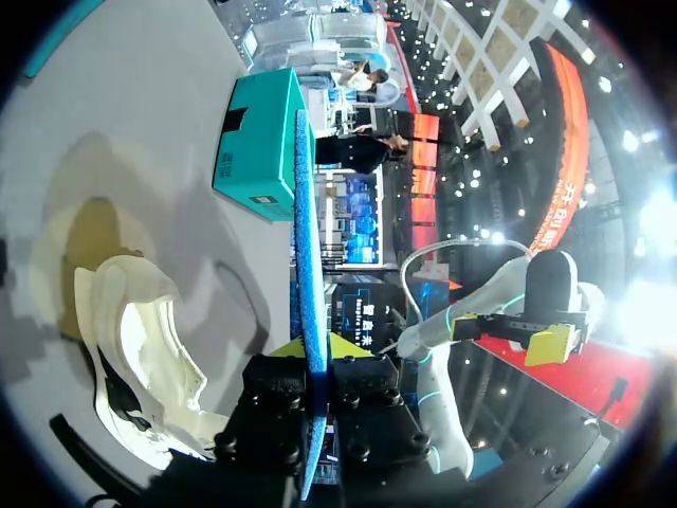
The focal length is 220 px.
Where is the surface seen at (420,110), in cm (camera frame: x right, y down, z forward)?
(262.1, -419.7, 522.8)

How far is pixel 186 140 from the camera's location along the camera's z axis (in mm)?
274

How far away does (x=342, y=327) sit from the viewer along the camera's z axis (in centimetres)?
250.8

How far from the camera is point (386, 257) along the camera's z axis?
5473 mm

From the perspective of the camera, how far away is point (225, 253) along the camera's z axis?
1.445 ft

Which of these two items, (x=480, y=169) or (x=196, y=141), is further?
(x=480, y=169)

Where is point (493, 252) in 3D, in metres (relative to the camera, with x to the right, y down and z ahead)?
(3.384, -0.022, 3.785)

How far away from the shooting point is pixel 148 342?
0.156m

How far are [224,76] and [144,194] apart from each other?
0.325 m

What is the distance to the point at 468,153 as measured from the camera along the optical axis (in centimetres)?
442.3

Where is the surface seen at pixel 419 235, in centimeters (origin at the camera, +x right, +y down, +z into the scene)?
(224.5, -45.8, 539.6)

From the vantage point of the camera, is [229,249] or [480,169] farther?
[480,169]

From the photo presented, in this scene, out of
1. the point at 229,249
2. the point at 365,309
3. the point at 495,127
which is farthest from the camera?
the point at 495,127

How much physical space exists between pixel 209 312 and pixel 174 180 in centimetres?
24.8

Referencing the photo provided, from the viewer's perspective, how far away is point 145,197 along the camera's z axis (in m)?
0.210

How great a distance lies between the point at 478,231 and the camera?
13.995ft

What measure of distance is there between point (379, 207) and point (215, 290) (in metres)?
5.439

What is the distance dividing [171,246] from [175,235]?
1.7 cm

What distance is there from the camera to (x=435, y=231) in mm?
5318

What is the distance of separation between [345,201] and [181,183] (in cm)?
545.0

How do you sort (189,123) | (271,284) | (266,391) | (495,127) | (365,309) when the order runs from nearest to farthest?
(266,391), (189,123), (271,284), (365,309), (495,127)

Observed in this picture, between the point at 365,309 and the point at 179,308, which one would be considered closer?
the point at 179,308

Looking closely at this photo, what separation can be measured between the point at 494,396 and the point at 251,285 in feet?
16.752
